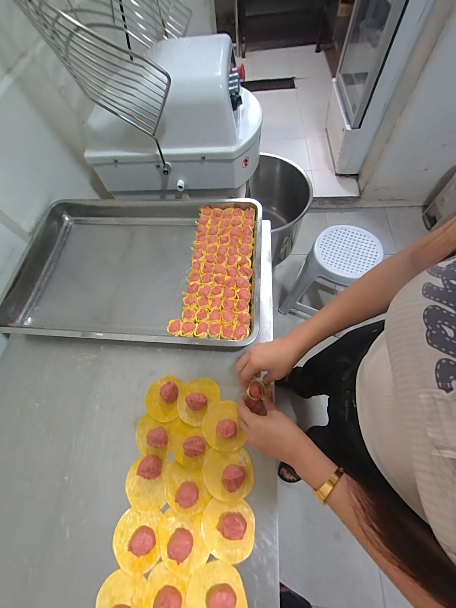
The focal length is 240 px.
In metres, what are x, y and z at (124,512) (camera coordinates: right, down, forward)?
(-0.170, 0.344, 0.397)

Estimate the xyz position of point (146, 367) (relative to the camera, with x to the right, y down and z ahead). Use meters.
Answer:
(-0.170, 0.133, 0.503)

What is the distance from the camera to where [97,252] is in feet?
2.208

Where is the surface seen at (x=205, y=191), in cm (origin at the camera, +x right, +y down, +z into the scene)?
(-7.7, -38.2, 81.2)

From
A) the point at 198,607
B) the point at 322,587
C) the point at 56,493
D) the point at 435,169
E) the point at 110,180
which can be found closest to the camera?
the point at 198,607

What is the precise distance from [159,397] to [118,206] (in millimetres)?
531

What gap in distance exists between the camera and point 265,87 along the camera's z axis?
2.164m

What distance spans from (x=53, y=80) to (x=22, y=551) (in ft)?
3.579

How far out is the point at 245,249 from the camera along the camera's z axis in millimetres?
575

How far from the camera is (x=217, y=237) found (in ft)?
1.988

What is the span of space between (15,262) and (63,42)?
1.555 feet

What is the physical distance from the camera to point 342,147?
1.424 meters

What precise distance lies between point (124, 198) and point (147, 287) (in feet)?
1.370

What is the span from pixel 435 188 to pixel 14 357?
2.102 m

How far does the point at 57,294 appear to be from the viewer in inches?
24.01

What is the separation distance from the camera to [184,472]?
1.355 ft

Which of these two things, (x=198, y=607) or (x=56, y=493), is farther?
(x=56, y=493)

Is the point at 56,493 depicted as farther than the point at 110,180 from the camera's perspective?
No

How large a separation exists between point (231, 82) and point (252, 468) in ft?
3.141

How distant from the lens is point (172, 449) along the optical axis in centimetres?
43.4

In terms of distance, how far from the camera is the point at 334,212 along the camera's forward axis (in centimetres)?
163.7

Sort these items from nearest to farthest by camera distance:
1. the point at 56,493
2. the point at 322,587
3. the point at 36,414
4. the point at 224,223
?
the point at 56,493 → the point at 36,414 → the point at 224,223 → the point at 322,587

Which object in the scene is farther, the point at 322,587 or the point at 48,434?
the point at 322,587
